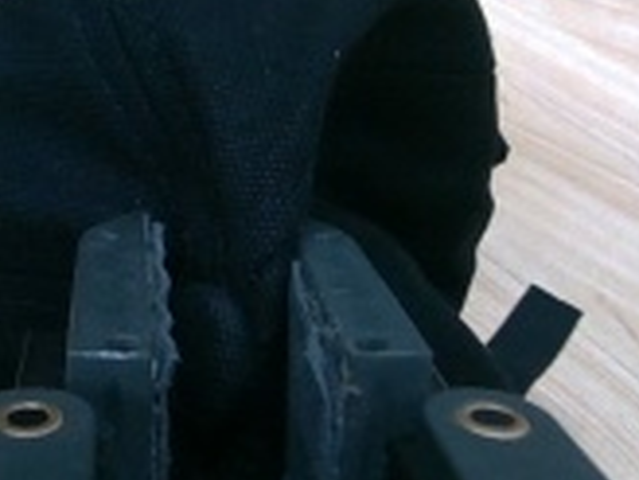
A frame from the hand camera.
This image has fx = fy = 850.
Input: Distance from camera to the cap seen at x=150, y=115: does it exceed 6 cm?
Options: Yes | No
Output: Yes
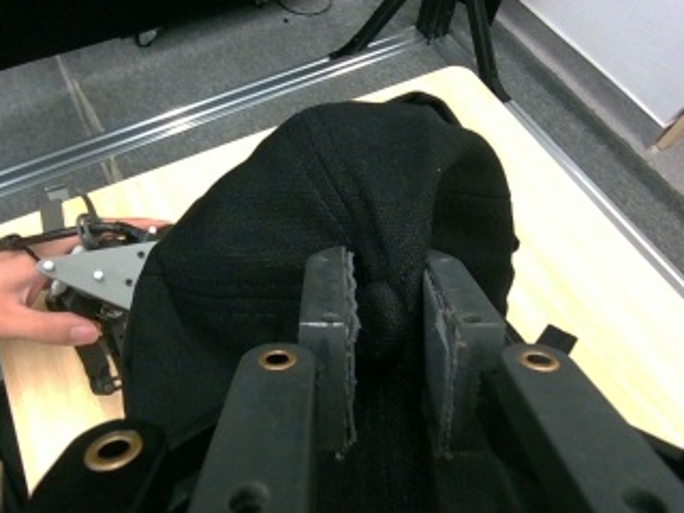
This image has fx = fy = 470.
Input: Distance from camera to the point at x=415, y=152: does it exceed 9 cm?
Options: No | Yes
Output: Yes
